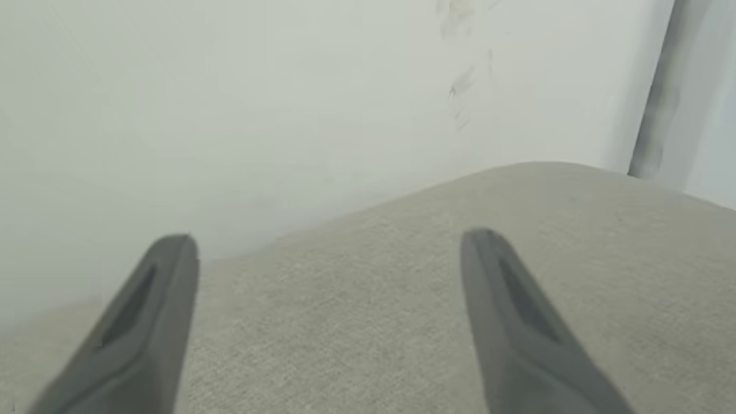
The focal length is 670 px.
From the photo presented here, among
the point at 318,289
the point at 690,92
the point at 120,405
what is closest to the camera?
the point at 120,405

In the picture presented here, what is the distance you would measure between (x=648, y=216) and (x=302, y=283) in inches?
10.41

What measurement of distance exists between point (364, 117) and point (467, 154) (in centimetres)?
18.7

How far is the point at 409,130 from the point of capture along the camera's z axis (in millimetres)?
711

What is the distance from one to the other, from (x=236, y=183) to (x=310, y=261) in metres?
0.228

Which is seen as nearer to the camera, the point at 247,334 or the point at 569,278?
the point at 247,334

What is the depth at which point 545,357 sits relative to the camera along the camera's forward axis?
0.079 meters

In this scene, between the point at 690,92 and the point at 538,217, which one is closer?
the point at 538,217

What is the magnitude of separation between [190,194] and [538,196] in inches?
10.98

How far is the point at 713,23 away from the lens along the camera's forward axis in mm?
952

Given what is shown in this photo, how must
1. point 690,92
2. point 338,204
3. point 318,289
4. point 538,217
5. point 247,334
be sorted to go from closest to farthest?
point 247,334
point 318,289
point 538,217
point 338,204
point 690,92

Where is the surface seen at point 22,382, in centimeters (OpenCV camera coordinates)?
(-14.0, 7.1, 26.5)

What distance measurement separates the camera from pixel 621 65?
38.04 inches

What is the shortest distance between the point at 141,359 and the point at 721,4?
1.052 metres

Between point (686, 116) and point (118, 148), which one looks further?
point (686, 116)

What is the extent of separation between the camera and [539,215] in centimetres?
46.0

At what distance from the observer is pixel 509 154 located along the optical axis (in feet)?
2.799

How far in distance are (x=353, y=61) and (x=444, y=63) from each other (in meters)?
0.130

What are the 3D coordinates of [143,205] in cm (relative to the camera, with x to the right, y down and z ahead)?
(-17.8, -0.2, 52.3)

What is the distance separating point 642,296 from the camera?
0.355 metres

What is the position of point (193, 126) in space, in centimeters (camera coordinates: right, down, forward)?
(-14.0, -6.5, 53.0)

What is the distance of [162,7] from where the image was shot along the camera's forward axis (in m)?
0.478

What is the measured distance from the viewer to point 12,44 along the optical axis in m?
0.417
